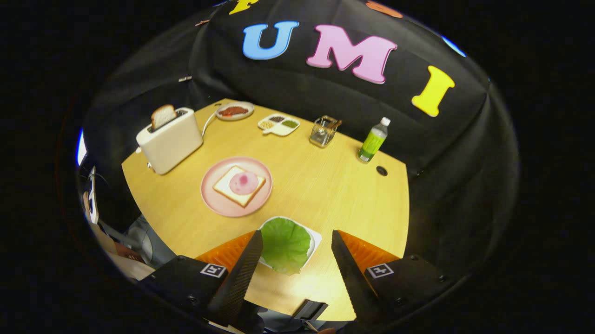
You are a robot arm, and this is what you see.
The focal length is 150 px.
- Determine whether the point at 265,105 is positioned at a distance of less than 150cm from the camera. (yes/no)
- Yes.
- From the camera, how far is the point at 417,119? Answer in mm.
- About 512mm.
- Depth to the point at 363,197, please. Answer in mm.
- About 427mm.
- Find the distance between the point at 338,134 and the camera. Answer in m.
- About 0.663m.
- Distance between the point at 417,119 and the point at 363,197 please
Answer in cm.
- About 51.4cm.
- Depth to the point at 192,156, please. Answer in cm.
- About 44.6cm.
